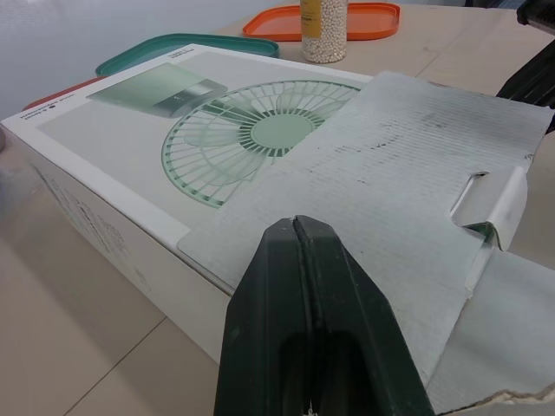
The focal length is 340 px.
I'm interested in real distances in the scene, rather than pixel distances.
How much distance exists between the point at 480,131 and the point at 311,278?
4.62 inches

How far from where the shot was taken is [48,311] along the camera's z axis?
0.695 feet

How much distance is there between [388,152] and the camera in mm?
137

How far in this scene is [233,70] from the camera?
8.53 inches

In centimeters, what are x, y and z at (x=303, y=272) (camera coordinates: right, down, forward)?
(0.5, 1.3, 7.1)

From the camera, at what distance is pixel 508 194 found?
10.7 centimetres

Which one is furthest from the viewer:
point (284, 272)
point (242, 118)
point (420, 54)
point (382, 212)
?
point (420, 54)

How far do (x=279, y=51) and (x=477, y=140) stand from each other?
16.41 inches

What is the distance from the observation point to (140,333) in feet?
0.634

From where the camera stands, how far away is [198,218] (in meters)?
0.123

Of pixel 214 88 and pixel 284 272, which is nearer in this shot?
pixel 284 272

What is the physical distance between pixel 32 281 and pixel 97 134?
0.424 feet

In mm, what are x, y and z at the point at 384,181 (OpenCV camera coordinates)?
(39, -10, 124)

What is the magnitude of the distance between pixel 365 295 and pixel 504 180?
7.8 centimetres

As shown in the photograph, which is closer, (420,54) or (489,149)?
(489,149)

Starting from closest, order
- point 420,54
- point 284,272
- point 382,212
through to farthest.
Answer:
point 284,272 → point 382,212 → point 420,54

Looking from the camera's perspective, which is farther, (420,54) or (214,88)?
(420,54)

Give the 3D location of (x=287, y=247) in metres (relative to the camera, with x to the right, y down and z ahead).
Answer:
(0.002, 0.009, 0.079)

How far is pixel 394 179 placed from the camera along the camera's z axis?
0.124 metres

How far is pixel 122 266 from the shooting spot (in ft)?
0.616

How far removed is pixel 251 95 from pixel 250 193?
85 mm

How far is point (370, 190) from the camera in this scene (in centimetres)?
12.1

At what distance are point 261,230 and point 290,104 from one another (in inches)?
3.52
